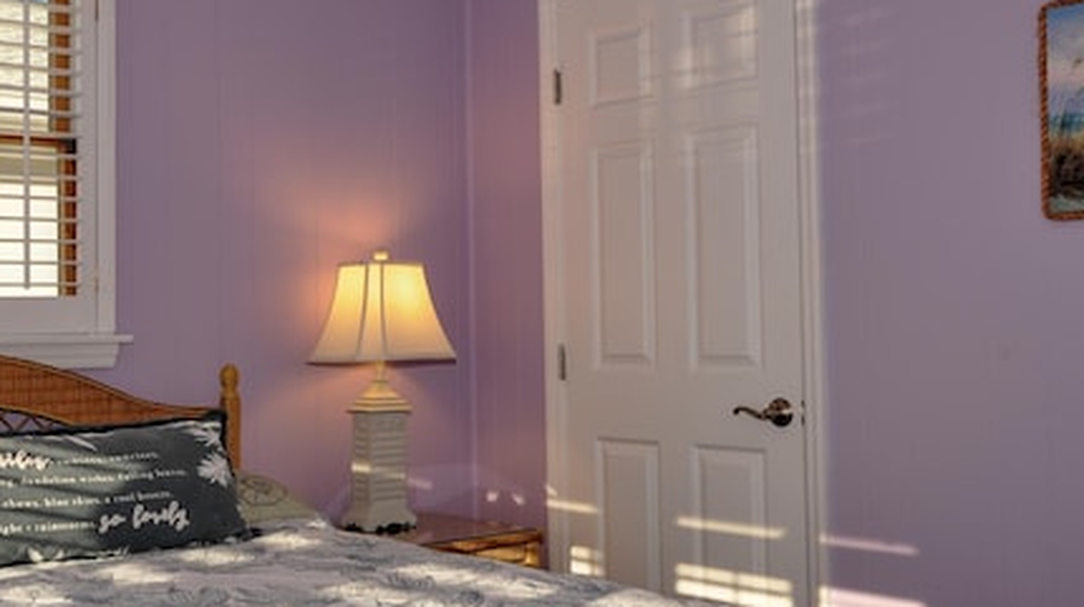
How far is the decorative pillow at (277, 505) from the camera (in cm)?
337.5
